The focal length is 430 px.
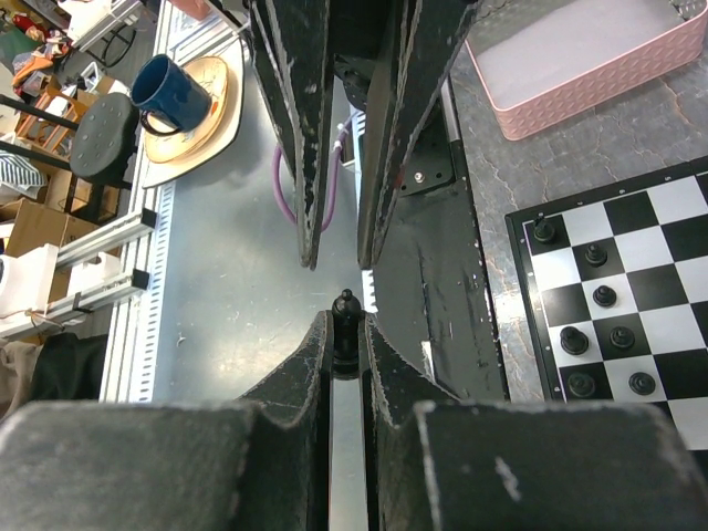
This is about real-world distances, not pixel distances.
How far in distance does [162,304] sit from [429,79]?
2.023 feet

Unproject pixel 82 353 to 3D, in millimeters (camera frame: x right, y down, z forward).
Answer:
(-504, 163, 801)

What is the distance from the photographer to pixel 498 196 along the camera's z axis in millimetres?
420

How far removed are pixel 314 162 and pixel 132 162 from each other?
147.1 centimetres

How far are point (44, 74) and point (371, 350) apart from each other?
4216 mm

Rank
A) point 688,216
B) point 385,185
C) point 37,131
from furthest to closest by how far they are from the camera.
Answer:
point 37,131 → point 688,216 → point 385,185

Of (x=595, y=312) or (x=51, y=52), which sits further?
(x=51, y=52)

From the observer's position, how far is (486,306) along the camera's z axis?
0.393 m

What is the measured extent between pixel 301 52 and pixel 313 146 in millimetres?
22

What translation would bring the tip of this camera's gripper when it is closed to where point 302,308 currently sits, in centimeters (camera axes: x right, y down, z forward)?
(-5.5, 3.0, 35.1)

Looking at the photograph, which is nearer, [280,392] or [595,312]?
[280,392]

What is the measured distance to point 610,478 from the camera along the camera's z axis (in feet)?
0.100

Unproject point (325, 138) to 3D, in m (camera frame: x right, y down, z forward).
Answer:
(-0.007, -0.033, 0.114)

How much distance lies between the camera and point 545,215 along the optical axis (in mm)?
375

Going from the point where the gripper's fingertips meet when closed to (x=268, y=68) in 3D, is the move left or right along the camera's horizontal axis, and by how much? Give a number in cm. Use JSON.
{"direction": "left", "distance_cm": 2.6}

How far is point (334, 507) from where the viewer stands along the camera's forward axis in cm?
40.9

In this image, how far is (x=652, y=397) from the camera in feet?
0.978

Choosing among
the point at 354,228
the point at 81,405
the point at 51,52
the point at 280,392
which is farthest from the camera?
the point at 51,52

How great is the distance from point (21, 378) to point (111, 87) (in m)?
2.484

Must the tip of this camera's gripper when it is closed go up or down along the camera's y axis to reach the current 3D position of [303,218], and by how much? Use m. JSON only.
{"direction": "up", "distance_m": 0.032}

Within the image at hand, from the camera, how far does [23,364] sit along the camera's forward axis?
84.6cm

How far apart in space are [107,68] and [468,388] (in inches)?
139.20

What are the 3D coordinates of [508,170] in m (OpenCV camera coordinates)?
(0.153, -0.093, 0.422)

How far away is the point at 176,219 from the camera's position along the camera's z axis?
68.4 cm

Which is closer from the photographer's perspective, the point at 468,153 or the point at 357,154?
the point at 468,153

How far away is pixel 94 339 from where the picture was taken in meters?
0.803

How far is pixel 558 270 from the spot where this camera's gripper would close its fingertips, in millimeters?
269
